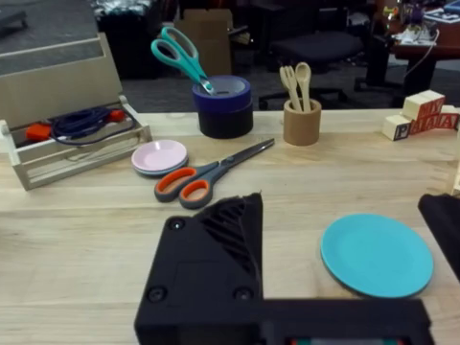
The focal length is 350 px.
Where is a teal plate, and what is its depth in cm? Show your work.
Position in the image: (377, 254)
Opposite edges: (320, 255), (431, 255)
Span in the image = 431 - 320 = 111 px
Actual span ≈ 11.6 cm
Depth = focal length × actual span / span in the image = 350 × 11.6 / 111 = 36.6 cm
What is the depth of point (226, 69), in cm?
305.1
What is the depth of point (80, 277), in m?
0.360
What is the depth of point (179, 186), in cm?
45.9
